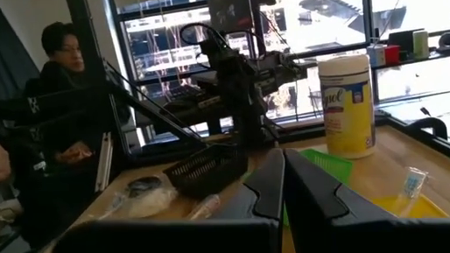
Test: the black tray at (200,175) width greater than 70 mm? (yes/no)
yes
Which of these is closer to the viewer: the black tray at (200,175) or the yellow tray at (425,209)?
The yellow tray sits closer.
